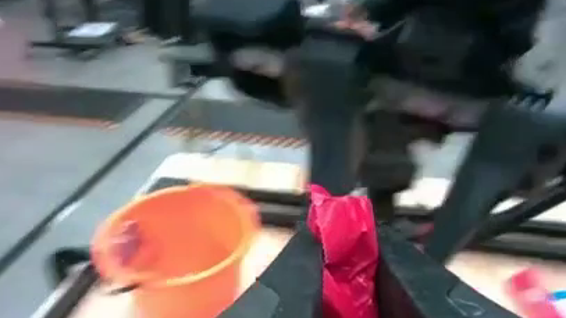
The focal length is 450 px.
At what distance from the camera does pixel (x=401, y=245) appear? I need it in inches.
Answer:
3.6 inches
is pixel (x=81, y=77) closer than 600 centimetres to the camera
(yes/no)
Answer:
yes
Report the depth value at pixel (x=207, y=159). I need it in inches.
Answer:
34.8 inches
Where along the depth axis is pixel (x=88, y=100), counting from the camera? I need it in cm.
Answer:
333.3 centimetres
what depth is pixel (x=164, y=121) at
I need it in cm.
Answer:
300.3 centimetres
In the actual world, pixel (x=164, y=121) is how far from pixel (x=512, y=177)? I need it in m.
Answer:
2.998 metres
